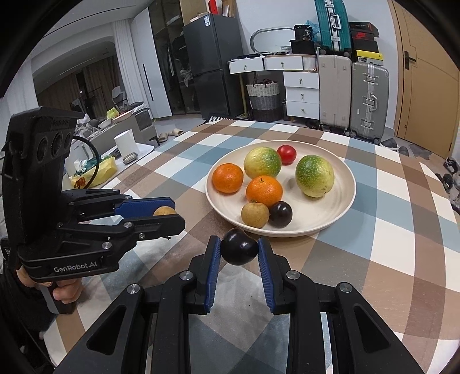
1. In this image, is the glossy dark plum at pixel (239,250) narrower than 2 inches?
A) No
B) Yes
B
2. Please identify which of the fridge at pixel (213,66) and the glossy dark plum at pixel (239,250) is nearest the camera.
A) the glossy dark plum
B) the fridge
A
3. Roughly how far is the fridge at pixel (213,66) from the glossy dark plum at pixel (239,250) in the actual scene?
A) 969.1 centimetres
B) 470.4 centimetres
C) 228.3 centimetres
C
